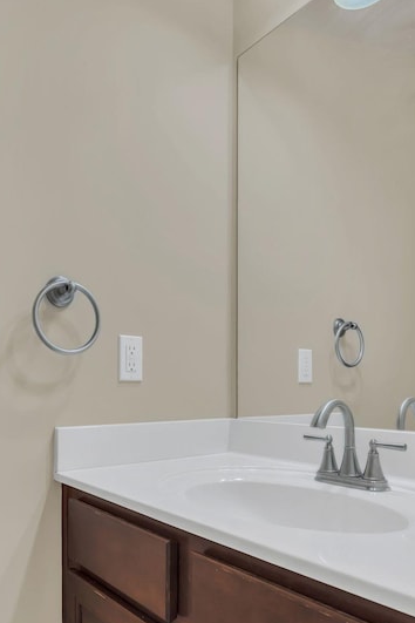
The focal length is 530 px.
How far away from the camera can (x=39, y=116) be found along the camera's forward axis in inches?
50.2

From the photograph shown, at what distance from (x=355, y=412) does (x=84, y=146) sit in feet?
3.01

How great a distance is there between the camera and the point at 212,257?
1588 mm

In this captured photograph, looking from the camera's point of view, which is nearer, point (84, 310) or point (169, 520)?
point (169, 520)

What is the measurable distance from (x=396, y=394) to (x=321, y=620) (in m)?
0.72

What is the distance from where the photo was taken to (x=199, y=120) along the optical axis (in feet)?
5.27

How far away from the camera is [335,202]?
145cm

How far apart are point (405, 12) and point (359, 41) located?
123 millimetres

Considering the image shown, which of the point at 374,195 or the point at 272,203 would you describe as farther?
the point at 272,203

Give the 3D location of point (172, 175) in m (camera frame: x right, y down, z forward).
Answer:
(-0.10, -0.36, 1.52)

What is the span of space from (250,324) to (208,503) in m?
0.64

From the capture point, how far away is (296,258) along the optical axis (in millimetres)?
1540

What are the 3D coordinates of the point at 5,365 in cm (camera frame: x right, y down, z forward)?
(-45, 12, 114)

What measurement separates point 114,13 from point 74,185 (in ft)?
1.53

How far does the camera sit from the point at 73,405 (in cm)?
124

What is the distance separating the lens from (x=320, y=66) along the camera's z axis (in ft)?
4.98

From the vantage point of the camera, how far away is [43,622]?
1.11 m

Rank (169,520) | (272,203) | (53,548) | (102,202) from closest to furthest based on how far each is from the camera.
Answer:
(169,520) < (53,548) < (102,202) < (272,203)

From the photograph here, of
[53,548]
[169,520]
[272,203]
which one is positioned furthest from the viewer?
[272,203]

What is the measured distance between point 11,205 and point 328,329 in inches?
32.7

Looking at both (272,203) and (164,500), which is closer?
(164,500)

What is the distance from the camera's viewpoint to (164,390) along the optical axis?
4.65 feet

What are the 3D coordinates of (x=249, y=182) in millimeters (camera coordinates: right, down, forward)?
(115, -367, 1651)
